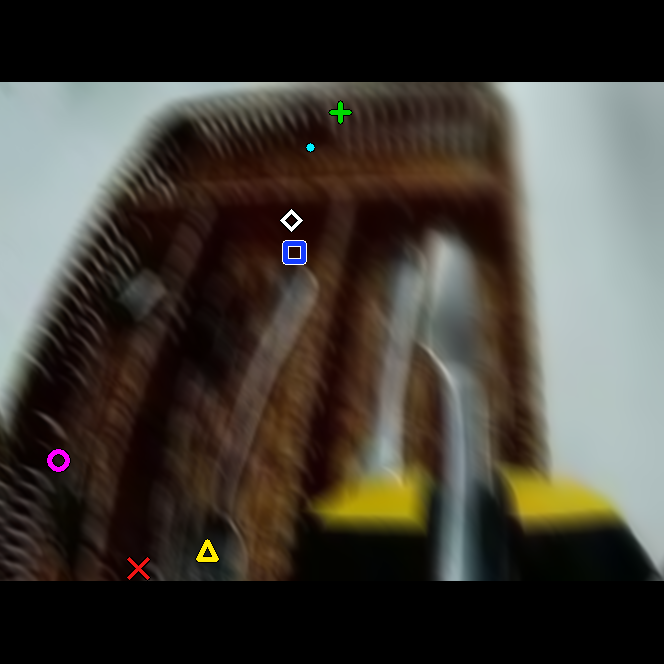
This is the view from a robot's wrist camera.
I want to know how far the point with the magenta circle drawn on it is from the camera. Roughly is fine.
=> about 9 inches
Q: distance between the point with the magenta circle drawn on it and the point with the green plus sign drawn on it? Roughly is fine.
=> about 11 inches
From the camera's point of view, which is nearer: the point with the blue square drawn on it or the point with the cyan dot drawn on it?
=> the point with the blue square drawn on it
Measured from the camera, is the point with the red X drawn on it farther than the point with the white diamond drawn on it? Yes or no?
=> no
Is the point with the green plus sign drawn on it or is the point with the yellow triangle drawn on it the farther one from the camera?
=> the point with the green plus sign drawn on it
